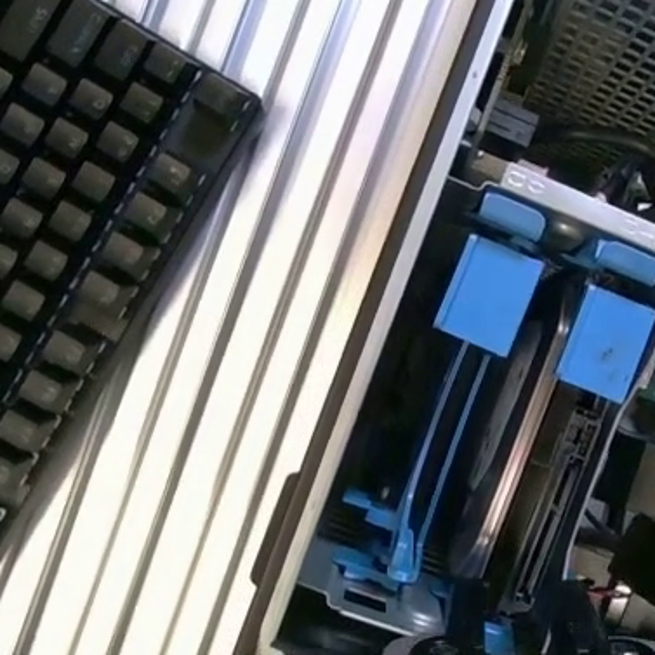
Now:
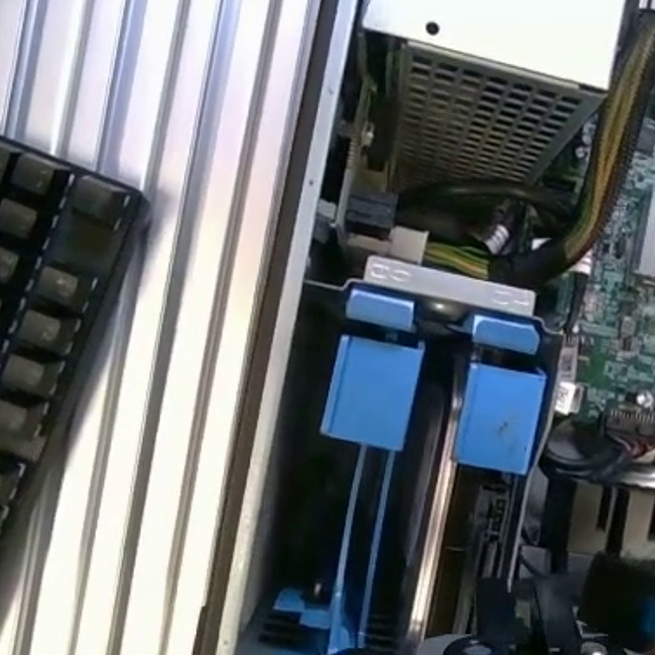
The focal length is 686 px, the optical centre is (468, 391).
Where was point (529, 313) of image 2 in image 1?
[652, 247]
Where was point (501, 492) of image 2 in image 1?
[592, 418]
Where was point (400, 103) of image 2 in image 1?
[553, 31]
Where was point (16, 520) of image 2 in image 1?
[88, 394]
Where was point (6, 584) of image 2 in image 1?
[66, 454]
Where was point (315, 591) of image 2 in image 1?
[382, 494]
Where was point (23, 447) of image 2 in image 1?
[106, 326]
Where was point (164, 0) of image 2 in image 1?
out of view
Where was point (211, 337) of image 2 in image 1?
[299, 254]
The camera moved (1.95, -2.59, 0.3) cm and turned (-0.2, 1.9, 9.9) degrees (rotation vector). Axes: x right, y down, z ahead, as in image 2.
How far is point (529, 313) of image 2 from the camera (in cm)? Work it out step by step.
Match in image 1: (652, 247)
Lens distortion: small
With the camera's turn undone = (652, 247) rotated by (0.2, -1.9, -9.9) degrees = (601, 218)
Disparity in y = 218 - 313 = -95 px
Pixels from centre = 218 - 391 = -173 px
Depth = (focal length * move down - pixels from centre * move ahead) / disparity = (686 * (-2.59) - (-173) * 0.3) / (-95) = (-1776.74 - (-51.9)) / (-95) = -1724.84 / (-95) = 18.2 cm
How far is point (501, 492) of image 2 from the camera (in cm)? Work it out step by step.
Match in image 1: (592, 418)
Lens distortion: small
With the camera's turn undone = (592, 418) rotated by (0.2, -1.9, -9.9) degrees = (571, 396)
Disparity in y = 396 - 492 = -96 px
Pixels from centre = 396 - 391 = 5 px
Depth = (focal length * move down - pixels from centre * move ahead) / disparity = (686 * (-2.59) - 5 * 0.3) / (-96) = (-1776.74 - 1.5) / (-96) = -1778.24 / (-96) = 18.5 cm
